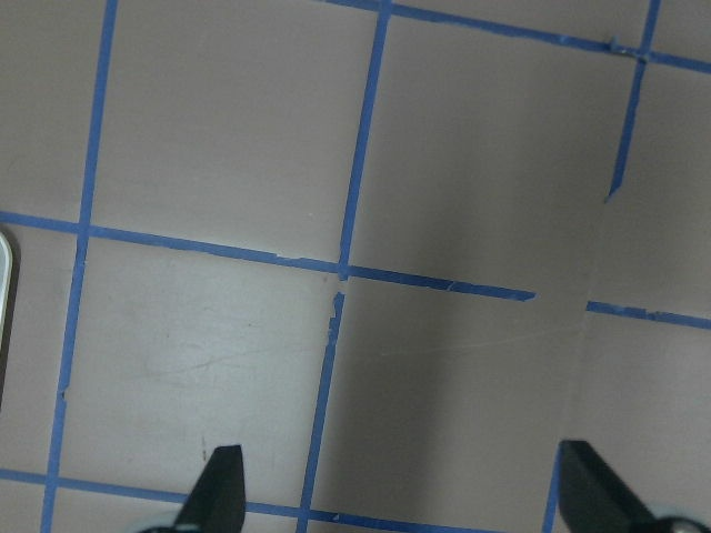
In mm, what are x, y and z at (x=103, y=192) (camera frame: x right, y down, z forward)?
(-234, -67, 468)

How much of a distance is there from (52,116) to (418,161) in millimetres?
334

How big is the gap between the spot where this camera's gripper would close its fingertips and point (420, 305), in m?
0.331

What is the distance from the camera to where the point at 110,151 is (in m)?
0.466

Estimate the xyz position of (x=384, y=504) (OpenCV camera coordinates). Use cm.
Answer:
(2.4, 23.3, 50.1)

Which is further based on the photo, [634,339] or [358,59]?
[634,339]

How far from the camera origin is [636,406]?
1.656 feet

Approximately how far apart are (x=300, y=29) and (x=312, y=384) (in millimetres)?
329

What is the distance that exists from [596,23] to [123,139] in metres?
0.447

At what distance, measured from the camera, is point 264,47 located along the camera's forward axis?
1.525 ft

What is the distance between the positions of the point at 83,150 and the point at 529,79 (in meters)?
0.414

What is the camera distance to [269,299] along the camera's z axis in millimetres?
482

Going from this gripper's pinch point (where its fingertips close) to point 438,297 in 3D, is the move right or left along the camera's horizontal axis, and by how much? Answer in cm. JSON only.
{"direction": "right", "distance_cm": 6.2}

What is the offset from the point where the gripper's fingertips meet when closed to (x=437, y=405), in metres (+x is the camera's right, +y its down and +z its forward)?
(0.062, 0.077, 0.336)

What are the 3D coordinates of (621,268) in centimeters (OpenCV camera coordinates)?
(25.1, 0.3, 49.4)

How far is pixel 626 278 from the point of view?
495 mm

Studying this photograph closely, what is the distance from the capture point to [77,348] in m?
0.478

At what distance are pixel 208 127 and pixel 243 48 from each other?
78 mm

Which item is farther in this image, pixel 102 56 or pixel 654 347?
pixel 654 347

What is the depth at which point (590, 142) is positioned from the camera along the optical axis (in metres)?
0.484

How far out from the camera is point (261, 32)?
46.4 cm

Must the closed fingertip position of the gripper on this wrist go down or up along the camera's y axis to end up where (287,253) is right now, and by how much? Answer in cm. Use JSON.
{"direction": "up", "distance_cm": 7.0}

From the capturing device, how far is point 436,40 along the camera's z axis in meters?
0.471

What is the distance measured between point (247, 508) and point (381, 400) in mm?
167

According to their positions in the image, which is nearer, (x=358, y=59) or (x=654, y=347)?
(x=358, y=59)
